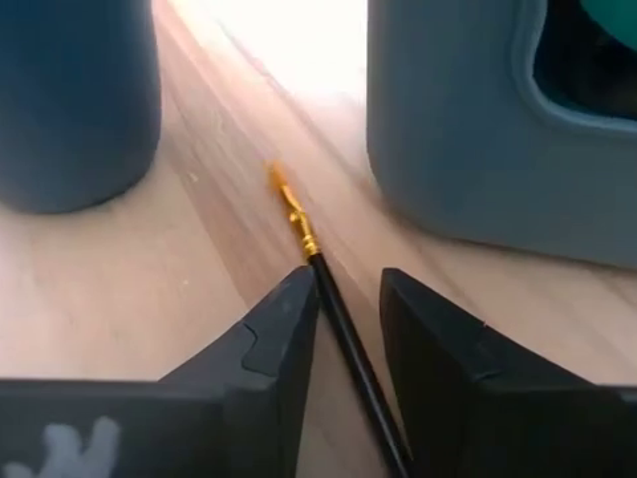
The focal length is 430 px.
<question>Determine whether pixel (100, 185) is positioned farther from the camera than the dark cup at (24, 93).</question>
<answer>Yes.</answer>
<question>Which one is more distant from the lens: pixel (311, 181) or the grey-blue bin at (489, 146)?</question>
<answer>My answer is pixel (311, 181).</answer>
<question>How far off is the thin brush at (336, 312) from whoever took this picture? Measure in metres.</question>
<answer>Maybe 0.10 metres.</answer>
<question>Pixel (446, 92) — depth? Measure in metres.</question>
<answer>Depth: 0.08 metres.</answer>
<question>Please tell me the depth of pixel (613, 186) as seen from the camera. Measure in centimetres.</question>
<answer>Around 9 centimetres.</answer>
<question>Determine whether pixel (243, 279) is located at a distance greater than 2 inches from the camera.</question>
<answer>Yes.</answer>
